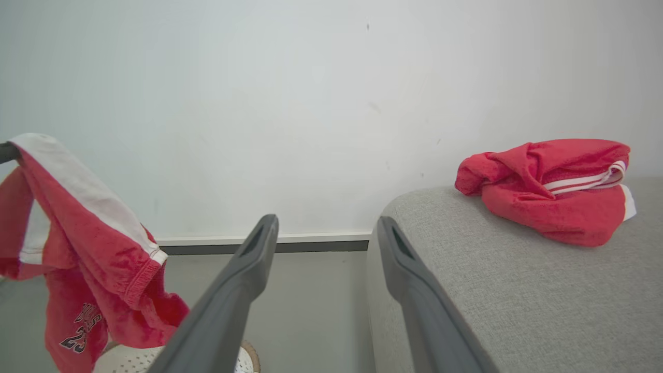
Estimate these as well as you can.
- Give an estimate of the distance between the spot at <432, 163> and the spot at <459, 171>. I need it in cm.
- ~31.8 centimetres
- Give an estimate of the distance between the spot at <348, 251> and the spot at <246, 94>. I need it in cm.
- ~53.7 centimetres
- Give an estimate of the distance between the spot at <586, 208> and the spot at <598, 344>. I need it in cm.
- ~13.4 centimetres
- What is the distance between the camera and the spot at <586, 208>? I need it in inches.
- I'd estimate 9.5 inches.
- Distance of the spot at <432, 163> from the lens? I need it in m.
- I'd say 0.667 metres.
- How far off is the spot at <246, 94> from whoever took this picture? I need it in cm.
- About 58.6 centimetres from the camera.
